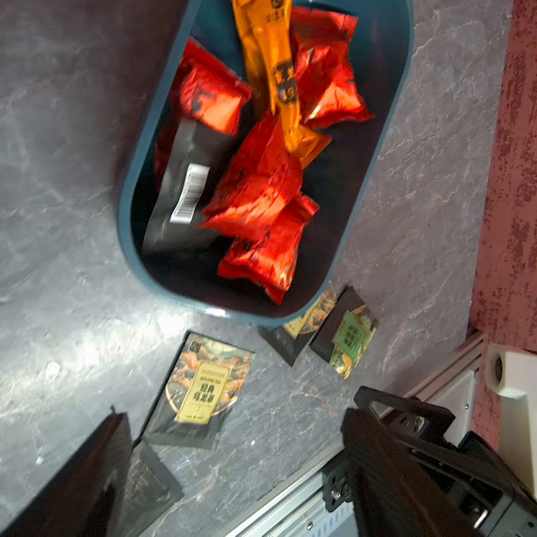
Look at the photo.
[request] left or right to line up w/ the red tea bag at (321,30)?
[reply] Right
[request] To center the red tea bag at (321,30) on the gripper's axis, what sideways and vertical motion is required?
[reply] Right 6.2 cm; up 10.7 cm
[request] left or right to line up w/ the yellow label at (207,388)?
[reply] Left
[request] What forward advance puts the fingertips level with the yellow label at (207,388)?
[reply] 14.0 cm
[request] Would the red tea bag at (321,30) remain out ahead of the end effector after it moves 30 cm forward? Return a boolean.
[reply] False
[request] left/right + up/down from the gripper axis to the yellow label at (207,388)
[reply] Left 2.6 cm; down 14.9 cm
